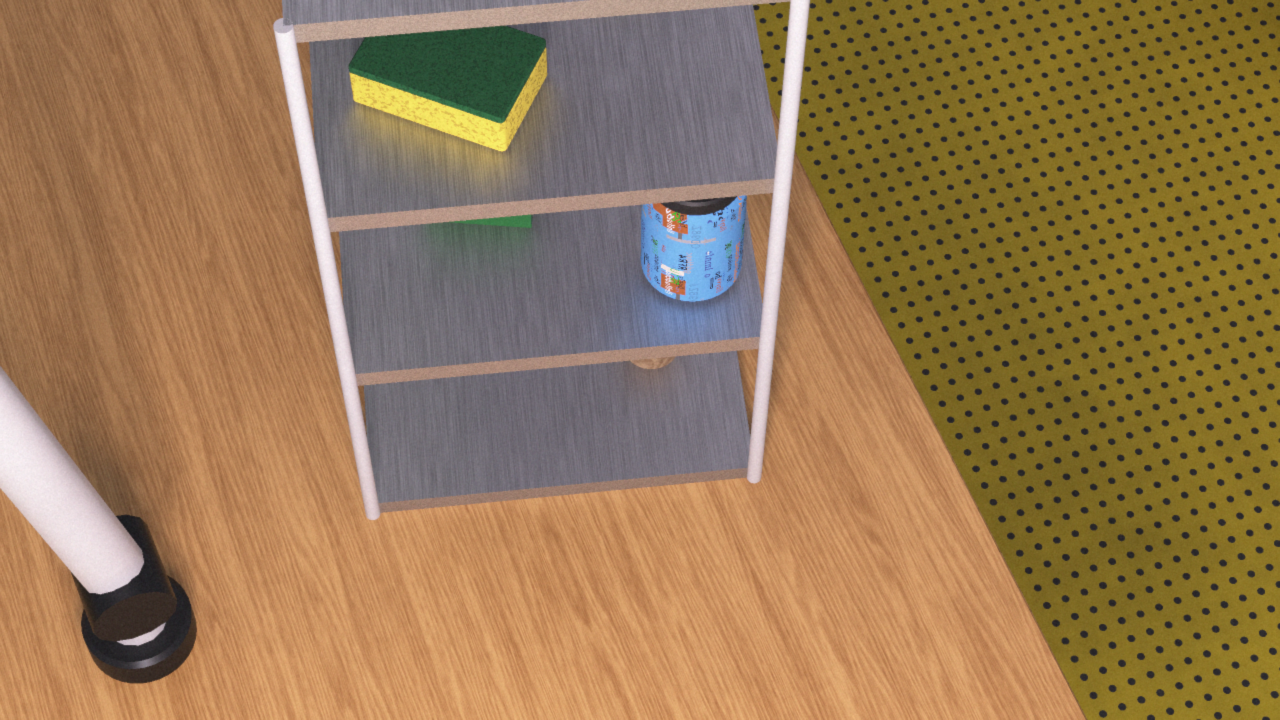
Query: what is distance of the spot at pixel <1152, 530> to the camera
Result: Approx. 278 cm
Query: what is distance of the sponge near <453, 79> to the camera
Result: Approx. 161 cm
Query: what is distance of the spot at pixel <579, 436> to the camera
Result: Approx. 197 cm
Query: what is distance of the spot at pixel <893, 29> to the camera
Result: Approx. 316 cm
Query: what is distance of the spot at pixel <774, 183> to the camera
Result: Approx. 162 cm
Query: what is distance of the spot at pixel <398, 285> to the camera
Result: Approx. 181 cm
Query: Looking at this photo, is the spot at pixel <660, 591> farther from the camera than the spot at pixel <1095, 20>?
Result: No
Query: Based on this photo, what's the distance between the sponge near <453, 79> and the spot at pixel <660, 591>?
Result: Approx. 50 cm
